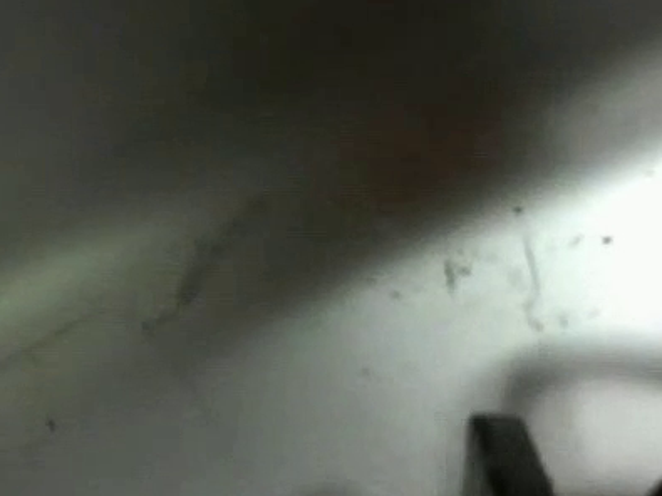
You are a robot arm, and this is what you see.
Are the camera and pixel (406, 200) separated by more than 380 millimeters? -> Nope
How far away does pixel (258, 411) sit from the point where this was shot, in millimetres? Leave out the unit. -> 219
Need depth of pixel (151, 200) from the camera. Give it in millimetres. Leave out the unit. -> 213
